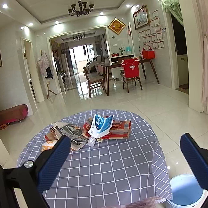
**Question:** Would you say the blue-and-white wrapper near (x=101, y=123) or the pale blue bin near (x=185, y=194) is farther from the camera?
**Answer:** The pale blue bin.

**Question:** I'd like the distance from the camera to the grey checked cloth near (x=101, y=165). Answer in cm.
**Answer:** About 34 cm.

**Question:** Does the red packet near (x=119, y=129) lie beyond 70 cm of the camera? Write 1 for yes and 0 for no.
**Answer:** 0

